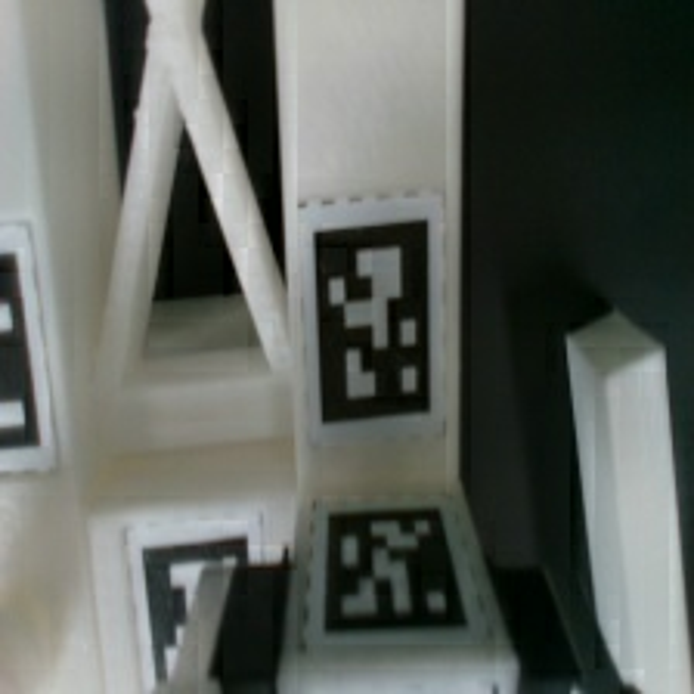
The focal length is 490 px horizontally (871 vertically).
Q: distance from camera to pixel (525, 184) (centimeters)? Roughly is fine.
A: 18 centimeters.
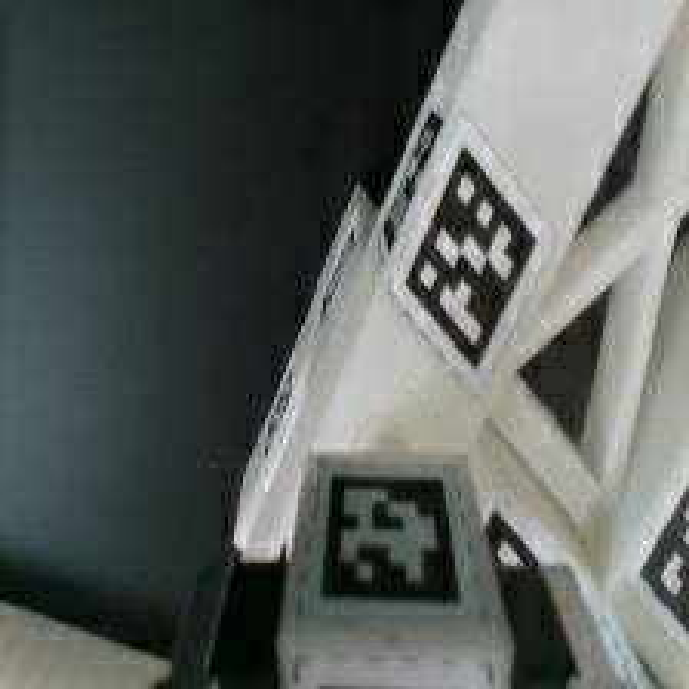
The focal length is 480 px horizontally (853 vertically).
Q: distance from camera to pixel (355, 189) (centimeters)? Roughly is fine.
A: 20 centimeters.
